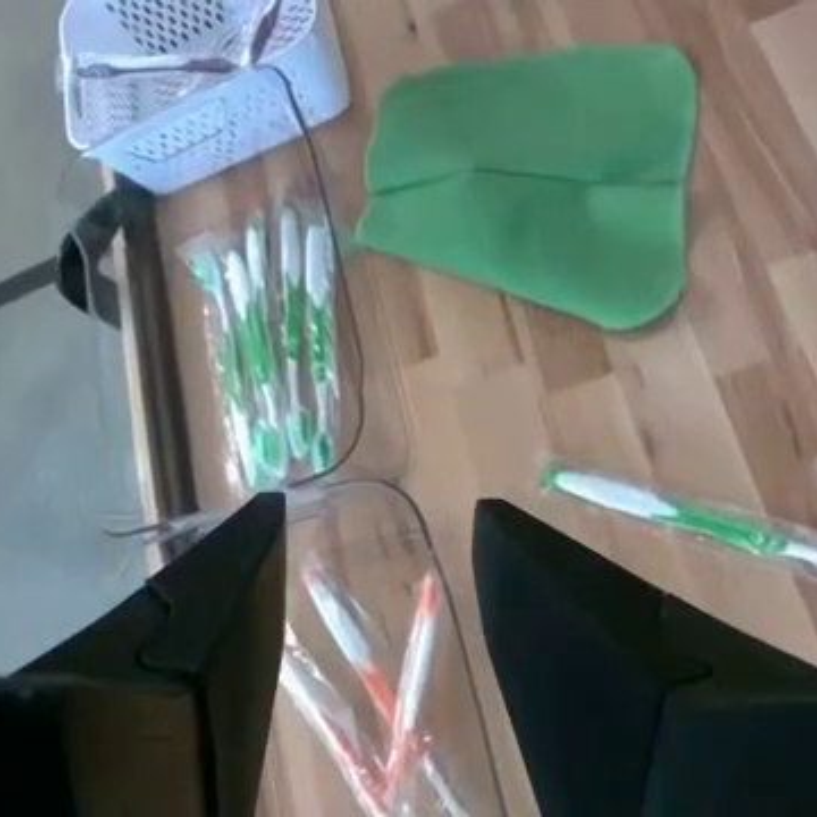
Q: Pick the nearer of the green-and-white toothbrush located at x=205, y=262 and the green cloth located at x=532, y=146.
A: Weighing the green-and-white toothbrush located at x=205, y=262 against the green cloth located at x=532, y=146 for camera distance, the nearer is the green cloth.
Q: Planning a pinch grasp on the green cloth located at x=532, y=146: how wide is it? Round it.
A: For the green cloth located at x=532, y=146, the width is 19 cm.
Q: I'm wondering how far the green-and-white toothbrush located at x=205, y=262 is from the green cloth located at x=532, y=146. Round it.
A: The vector from the green cloth located at x=532, y=146 to the green-and-white toothbrush located at x=205, y=262 has a length of 23 cm.
